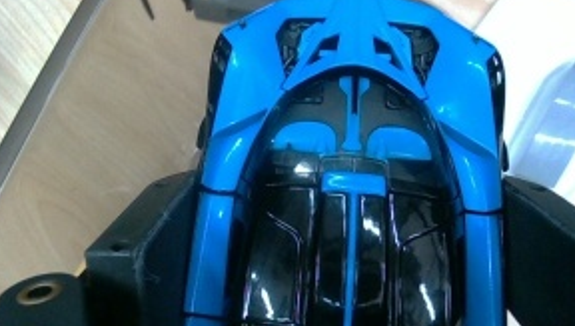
Q1. does the surface at (574,285) sit closer to the lens than the surface at (350,119) does
A1. Yes

Q2. Tell me which of the surface at (476,275) and the surface at (64,249) is more distant from the lens.
A2. The surface at (64,249)

Q3. What's the as-the-crow-flies distance from the surface at (64,249) to the surface at (574,285)? A rough figure will do.
A3. 28 cm

Q4. How far do you reckon the surface at (278,227) is from the surface at (476,275)? A rough figure will do.
A4. 4 cm

